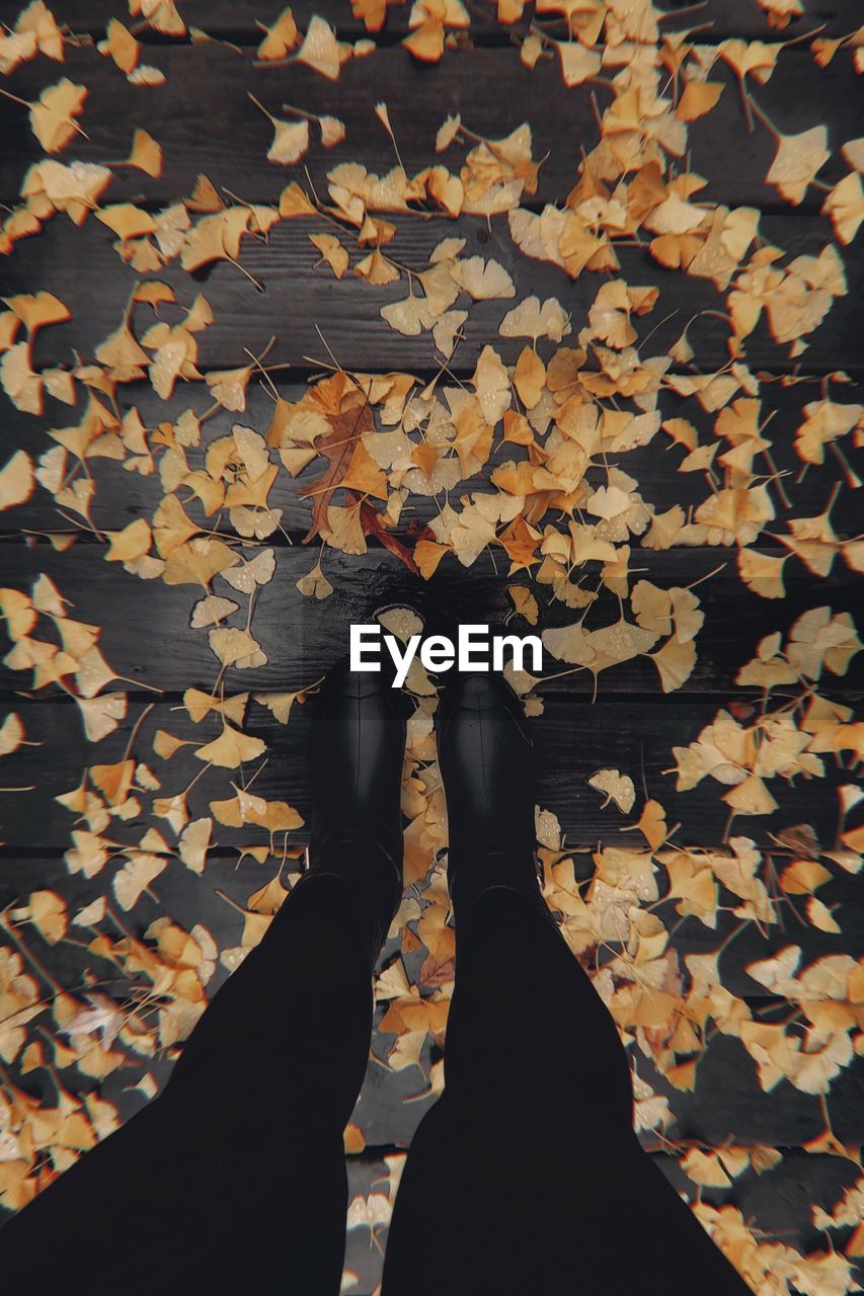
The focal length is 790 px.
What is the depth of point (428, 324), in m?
0.661
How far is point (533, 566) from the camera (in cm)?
68.4
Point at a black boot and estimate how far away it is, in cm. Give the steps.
Location: (359, 794)
Opposite edges: (345, 661), (371, 962)
Size in the image = √((371 − 345)² + (962 − 661)²) = 302 px
True size ≈ 26.0 cm
Distance = focal length × true size / size in the image = 790 × 26.0 / 302 = 68.0 cm
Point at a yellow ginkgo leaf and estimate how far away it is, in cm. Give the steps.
Location: (798, 162)
Opposite edges: (781, 192), (818, 126)
Size in the image = √((818 − 781)² + (192 − 126)²) = 76 px
True size ≈ 6.3 cm
Distance = focal length × true size / size in the image = 790 × 6.3 / 76 = 65.5 cm
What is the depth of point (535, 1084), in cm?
47.5
